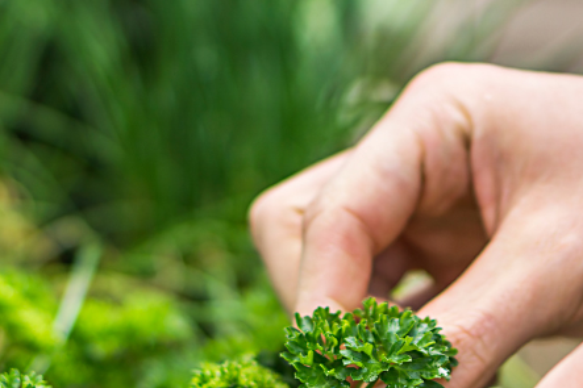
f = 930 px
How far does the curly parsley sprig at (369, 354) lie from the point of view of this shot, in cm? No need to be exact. Close to 24 centimeters.
